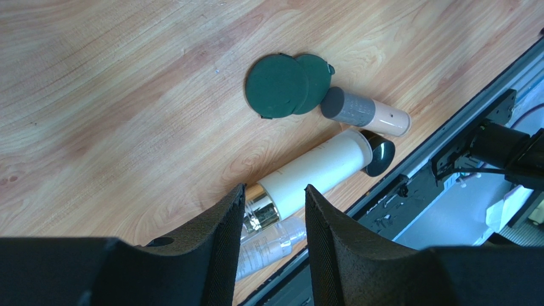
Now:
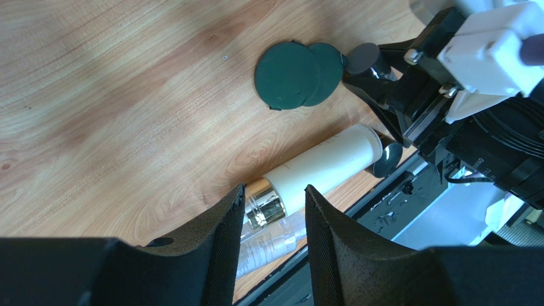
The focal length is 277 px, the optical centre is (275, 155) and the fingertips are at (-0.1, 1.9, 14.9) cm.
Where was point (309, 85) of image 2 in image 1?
[298, 94]
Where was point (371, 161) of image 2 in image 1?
[362, 164]
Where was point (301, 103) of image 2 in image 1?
[291, 112]
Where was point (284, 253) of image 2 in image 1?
[279, 257]
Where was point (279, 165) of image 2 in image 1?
[272, 171]
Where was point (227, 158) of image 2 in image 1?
[222, 166]
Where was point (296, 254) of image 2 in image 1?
[295, 258]
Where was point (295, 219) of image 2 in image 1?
[290, 223]
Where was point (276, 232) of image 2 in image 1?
[272, 236]
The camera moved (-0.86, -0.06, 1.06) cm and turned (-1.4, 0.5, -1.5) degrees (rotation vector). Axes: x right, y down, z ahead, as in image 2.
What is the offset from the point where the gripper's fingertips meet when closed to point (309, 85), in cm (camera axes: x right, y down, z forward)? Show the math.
In image 1: (298, 94)
Lens distortion: small, but the point shifts too little to triangulate reliably
Estimated depth ≈ 21.9 cm
Right of the camera = (x - centre x) · depth / focal length = (309 - 275) · 21.9 / 277 = 2.7 cm
Down from the camera = (y - centre y) · depth / focal length = (85 - 155) · 21.9 / 277 = -5.5 cm
Offset = (right, down, depth) - fingertips = (2.7, -5.5, 21.9) - (-0.1, 1.9, 14.9) = (2.8, -7.4, 7.0) cm
If I closed now, would that point be between the fingertips? no
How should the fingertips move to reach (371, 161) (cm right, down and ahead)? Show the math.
In image 1: (362, 164)
Lens distortion: small
With the camera's turn undone = (362, 164) rotated by (1.4, -0.5, 1.5) degrees = (359, 159)
Shift in x = 359 - 371 = -12 px
Pixels from centre = 359 - 275 = 84 px
Depth = (focal length · move right - pixels from centre · move ahead) / shift = (277 · (-0.86) - 84 · 1.06) / (-12) = (-238.22 - 89.04) / (-12) = -327.26 / (-12) = 27.3 cm
Right of the camera = (x - centre x) · depth / focal length = (371 - 275) · 27.3 / 277 = 9.5 cm
Down from the camera = (y - centre y) · depth / focal length = (161 - 155) · 27.3 / 277 = 0.6 cm
Offset = (right, down, depth) - fingertips = (9.5, 0.6, 27.3) - (-0.1, 1.9, 14.9) = (9.6, -1.3, 12.4) cm
If I closed now, would that point be between the fingertips? no
